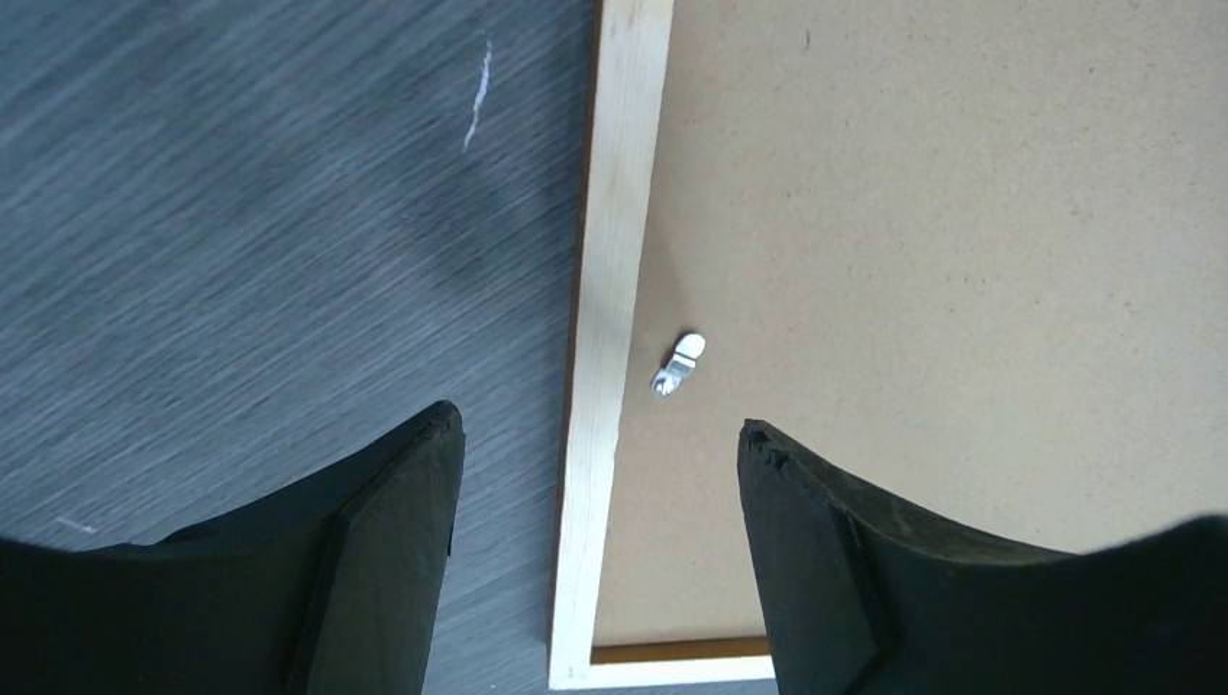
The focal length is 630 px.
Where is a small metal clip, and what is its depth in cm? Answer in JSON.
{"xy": [688, 348], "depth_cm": 18.8}
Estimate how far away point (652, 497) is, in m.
0.217
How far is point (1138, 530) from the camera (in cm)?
25.1
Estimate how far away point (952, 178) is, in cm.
16.9
